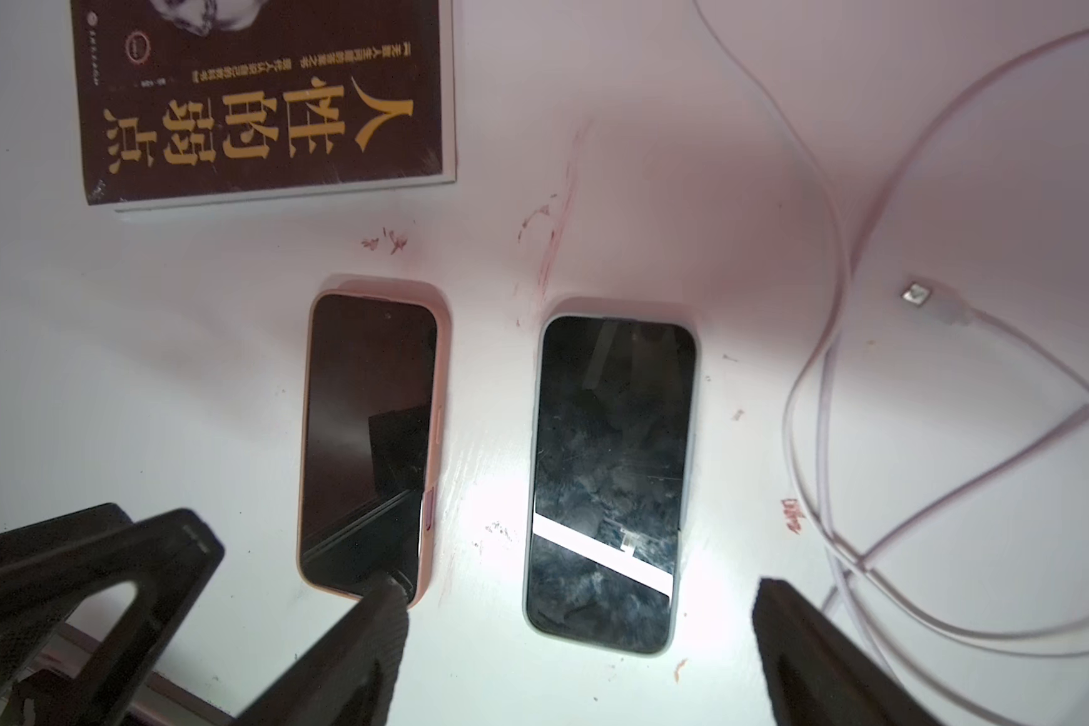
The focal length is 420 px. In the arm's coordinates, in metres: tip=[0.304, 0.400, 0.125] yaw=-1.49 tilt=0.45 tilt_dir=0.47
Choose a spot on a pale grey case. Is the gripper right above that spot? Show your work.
Pale grey case: at (611, 481)
Spot straight below the gripper: (616, 473)
Error right in the picture ≈ -0.003 m
Error up in the picture ≈ -0.004 m
Picture right, in the arm's axes = (cos(yaw), sin(yaw)) = (cos(-1.49), sin(-1.49)) = (0.081, -0.997)
Picture up, in the arm's axes = (-sin(yaw), cos(yaw)) = (0.997, 0.081)
Move = error right × picture right + error up × picture up = -0.003 × (0.081, -0.997) + (-0.004) × (0.997, 0.081) = (-0.004, 0.003) m
Goal = tip + move = (0.304, 0.400) + (-0.004, 0.003) = (0.300, 0.403) m
Distance to move = √((-0.004)² + 0.003²) = 0.005 m
Lined up (within 0.02 m)? 0.005 < 0.02, so yes
